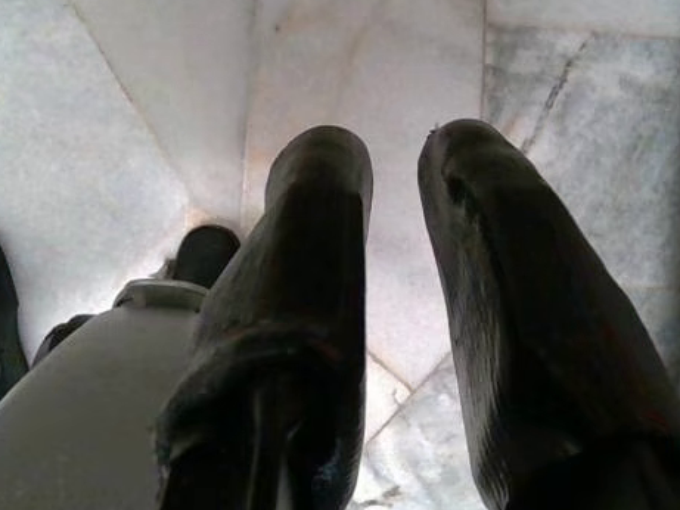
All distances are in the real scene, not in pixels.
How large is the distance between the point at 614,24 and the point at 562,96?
99 mm

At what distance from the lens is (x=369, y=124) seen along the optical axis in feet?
2.033

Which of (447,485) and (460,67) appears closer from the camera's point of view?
(460,67)

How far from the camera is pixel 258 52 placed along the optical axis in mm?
608

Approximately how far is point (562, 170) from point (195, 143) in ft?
1.296

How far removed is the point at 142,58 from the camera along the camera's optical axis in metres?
0.606

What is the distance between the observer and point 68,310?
0.631m

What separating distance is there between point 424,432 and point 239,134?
1.274ft

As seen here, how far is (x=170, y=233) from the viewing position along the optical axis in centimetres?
62.7

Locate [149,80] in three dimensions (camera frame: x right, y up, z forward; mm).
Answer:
(-192, 178, 609)

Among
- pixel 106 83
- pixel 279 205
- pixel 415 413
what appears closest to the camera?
pixel 279 205

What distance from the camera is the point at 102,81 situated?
608 mm

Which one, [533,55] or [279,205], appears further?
[533,55]

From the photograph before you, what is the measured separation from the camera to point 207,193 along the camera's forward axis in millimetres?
623

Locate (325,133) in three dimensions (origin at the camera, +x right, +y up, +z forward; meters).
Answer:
(-0.002, 0.019, 0.091)

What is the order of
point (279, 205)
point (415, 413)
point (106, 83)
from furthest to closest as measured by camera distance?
point (415, 413) → point (106, 83) → point (279, 205)

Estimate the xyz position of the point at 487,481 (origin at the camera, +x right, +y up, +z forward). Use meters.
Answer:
(0.021, -0.031, 0.084)

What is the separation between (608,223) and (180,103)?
1.576 feet

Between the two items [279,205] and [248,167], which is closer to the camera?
[279,205]

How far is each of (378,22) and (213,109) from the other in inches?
7.63

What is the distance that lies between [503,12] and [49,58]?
0.469 m

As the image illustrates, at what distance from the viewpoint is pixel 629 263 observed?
656 mm

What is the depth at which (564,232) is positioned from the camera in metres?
0.070
